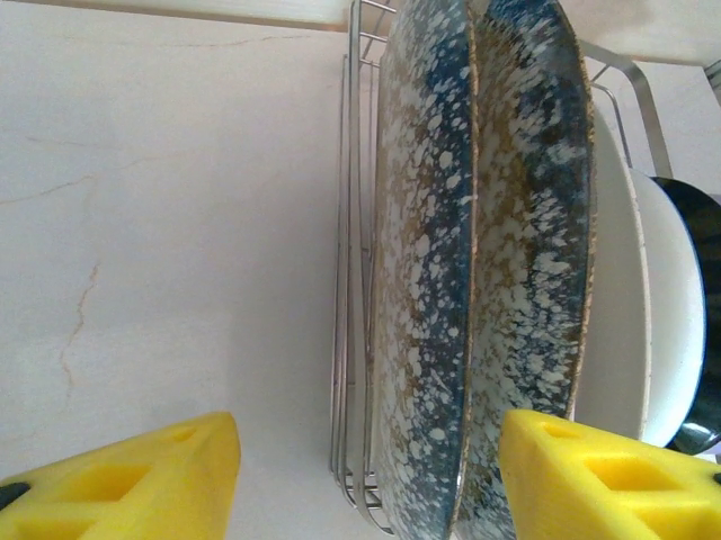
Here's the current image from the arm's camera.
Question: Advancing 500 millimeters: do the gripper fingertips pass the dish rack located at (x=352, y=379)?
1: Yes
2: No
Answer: 1

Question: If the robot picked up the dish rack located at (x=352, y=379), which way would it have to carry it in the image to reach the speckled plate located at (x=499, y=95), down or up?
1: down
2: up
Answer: 2

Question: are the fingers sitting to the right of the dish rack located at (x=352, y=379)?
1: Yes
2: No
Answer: 1

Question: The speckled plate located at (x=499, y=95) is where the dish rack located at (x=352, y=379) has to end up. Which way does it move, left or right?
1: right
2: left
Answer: 1

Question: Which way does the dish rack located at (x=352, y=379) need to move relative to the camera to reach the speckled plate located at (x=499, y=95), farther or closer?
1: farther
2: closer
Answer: 2

